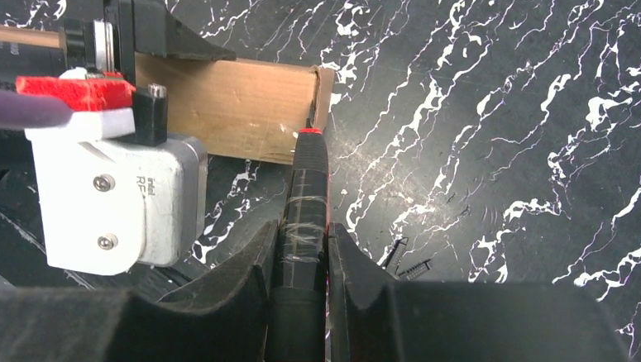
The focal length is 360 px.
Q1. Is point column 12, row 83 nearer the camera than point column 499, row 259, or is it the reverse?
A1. Point column 12, row 83

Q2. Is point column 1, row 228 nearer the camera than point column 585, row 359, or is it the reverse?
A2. Point column 585, row 359

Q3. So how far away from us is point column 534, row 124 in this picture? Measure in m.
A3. 0.407 m

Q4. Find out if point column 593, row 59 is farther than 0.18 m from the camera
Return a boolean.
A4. True

